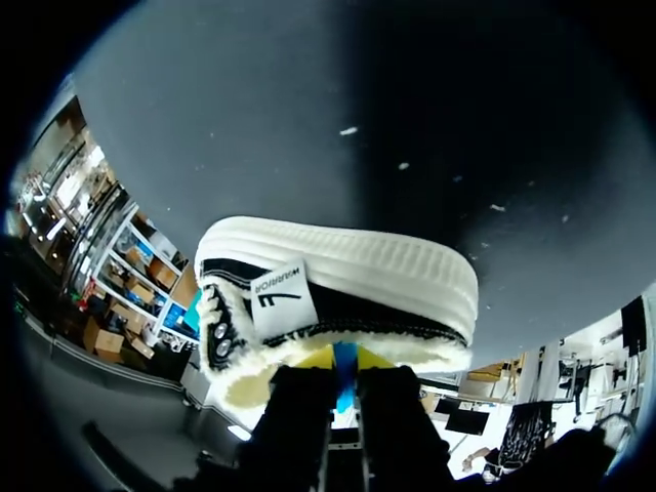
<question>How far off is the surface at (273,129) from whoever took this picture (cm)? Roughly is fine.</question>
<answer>7 centimetres.</answer>
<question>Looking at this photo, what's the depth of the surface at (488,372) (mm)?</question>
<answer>1962 millimetres.</answer>
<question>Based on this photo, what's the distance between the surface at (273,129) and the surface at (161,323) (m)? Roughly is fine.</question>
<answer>3.20 metres.</answer>
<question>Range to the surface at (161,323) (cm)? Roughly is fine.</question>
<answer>203 centimetres.</answer>
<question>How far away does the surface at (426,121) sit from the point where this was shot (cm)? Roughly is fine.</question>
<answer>5 centimetres.</answer>
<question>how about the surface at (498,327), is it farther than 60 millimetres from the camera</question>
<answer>Yep.</answer>
